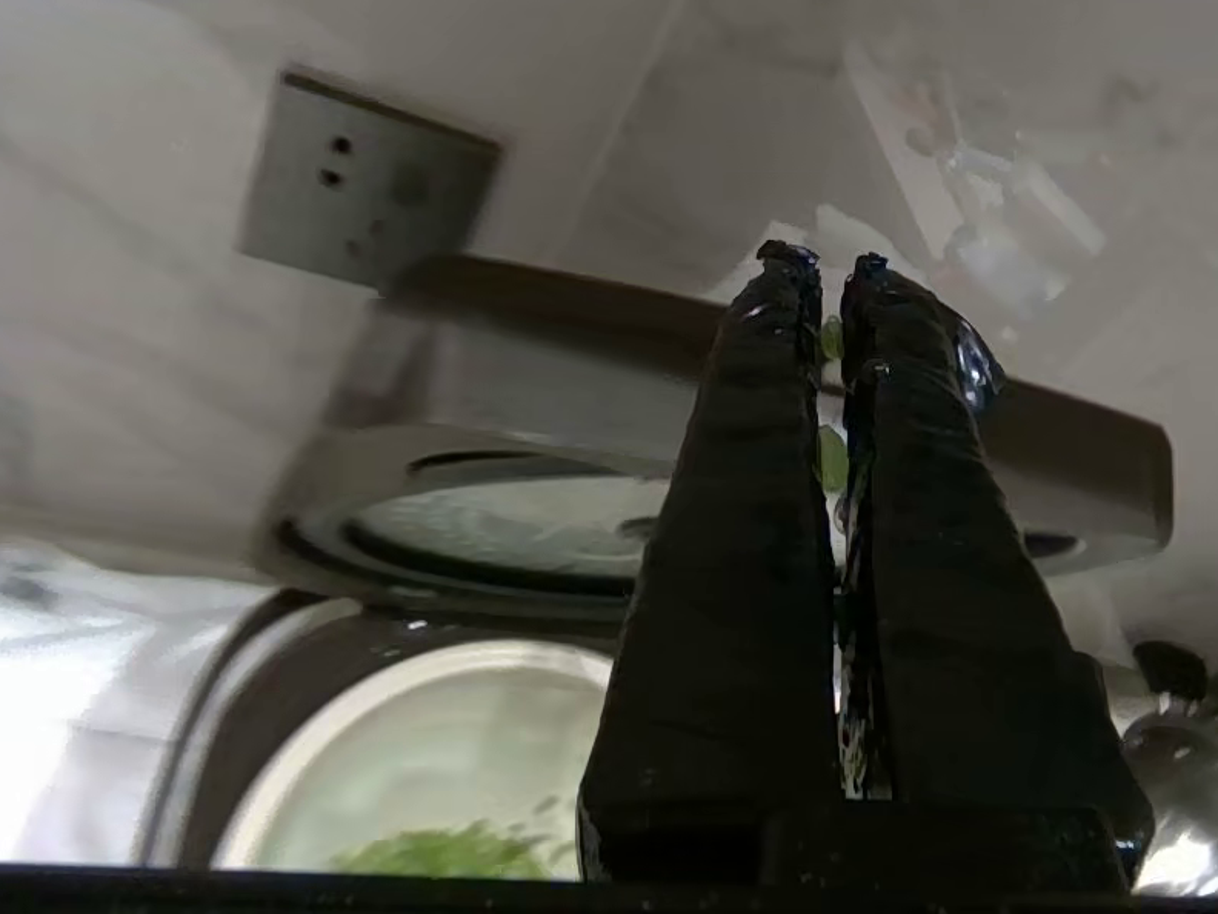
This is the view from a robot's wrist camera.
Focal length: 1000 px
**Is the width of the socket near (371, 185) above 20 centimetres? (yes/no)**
No

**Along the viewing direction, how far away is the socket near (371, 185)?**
40.8 centimetres

